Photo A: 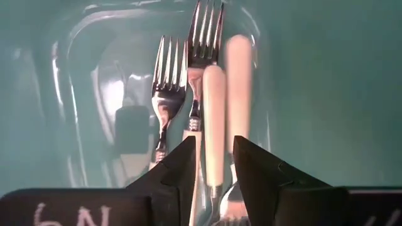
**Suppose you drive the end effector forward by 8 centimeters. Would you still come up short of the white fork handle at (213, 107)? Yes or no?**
no

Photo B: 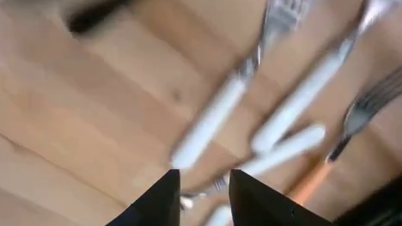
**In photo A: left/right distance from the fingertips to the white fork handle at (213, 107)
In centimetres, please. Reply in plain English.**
Best guess: 0.1 centimeters left.

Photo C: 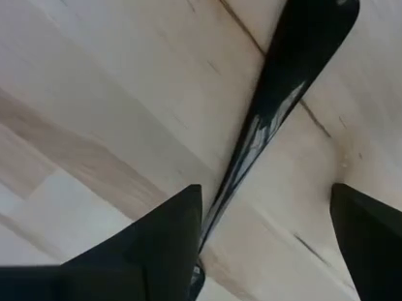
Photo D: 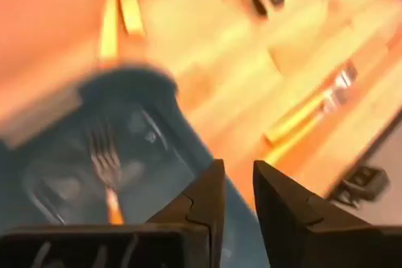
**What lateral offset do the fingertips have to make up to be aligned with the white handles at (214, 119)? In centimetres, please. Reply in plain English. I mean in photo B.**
1.0 centimeters right, approximately.

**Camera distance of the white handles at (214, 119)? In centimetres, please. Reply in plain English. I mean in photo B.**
Somewhere near 19.6 centimeters.

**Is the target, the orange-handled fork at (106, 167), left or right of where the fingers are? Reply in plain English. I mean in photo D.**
Pretty sure it's left.

